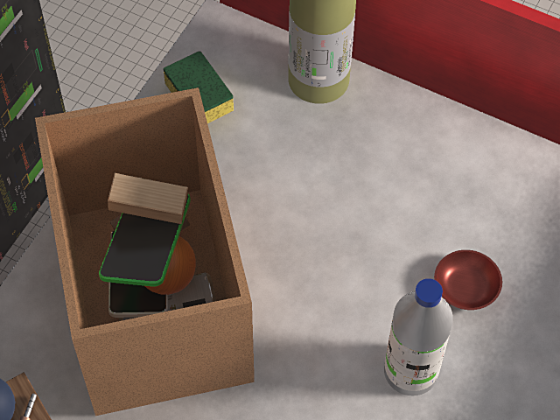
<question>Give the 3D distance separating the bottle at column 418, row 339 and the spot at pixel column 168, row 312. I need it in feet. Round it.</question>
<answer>approx. 1 foot</answer>
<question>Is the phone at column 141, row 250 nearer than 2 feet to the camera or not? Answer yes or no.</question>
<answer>no</answer>
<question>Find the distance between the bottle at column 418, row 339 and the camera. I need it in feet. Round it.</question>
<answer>approx. 5 feet</answer>
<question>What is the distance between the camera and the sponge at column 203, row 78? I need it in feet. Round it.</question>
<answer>approx. 6 feet</answer>
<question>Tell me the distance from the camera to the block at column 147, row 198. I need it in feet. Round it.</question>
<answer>approx. 5 feet</answer>
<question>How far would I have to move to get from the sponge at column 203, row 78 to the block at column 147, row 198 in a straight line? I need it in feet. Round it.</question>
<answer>approx. 1 foot</answer>
